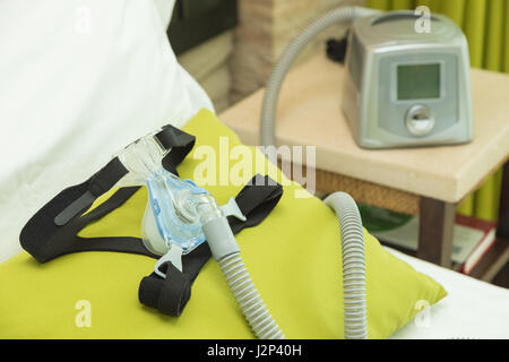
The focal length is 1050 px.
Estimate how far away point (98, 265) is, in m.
1.043
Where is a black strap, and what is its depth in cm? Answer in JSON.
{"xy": [83, 196], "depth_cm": 105.5}
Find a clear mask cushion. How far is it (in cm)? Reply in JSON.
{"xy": [175, 210], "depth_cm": 105.9}
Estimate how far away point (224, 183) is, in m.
1.172
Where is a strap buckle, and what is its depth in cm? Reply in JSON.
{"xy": [171, 258], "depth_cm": 103.6}
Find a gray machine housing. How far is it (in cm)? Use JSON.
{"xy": [382, 83], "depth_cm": 155.5}
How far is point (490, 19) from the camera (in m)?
2.084
